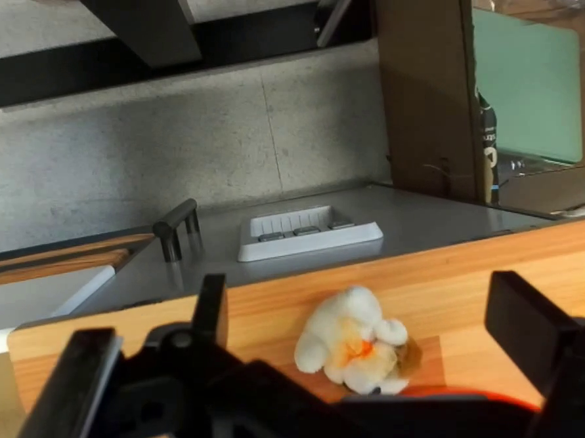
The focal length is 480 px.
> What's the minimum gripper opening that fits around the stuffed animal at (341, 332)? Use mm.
approx. 44 millimeters
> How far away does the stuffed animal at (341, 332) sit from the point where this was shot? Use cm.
approx. 21.3 centimeters
